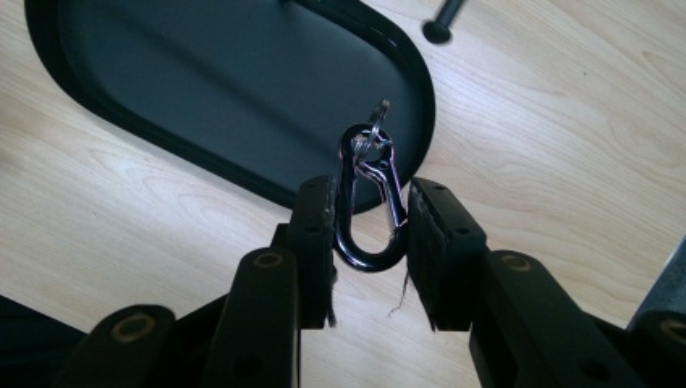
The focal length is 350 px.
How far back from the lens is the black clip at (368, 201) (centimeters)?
28.6 centimeters
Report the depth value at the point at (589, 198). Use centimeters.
30.1 centimeters
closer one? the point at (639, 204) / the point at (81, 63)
the point at (81, 63)
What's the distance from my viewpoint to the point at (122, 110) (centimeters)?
26.6 centimeters
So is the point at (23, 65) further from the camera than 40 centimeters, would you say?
no
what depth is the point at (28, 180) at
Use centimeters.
27.2 centimeters
